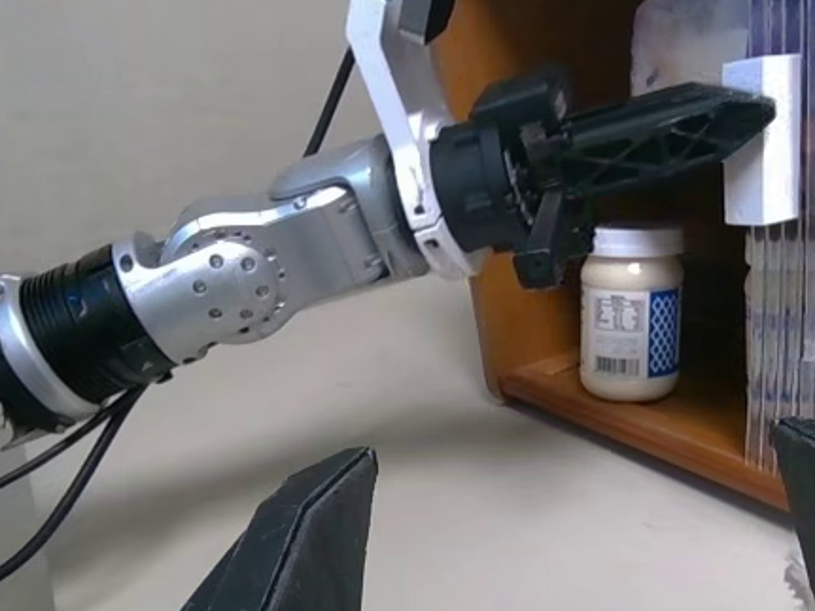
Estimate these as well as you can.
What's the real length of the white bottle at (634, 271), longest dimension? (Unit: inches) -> 3.5 in.
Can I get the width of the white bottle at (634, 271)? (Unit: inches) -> 2.0 in.
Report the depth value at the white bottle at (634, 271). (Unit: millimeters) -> 377 mm.
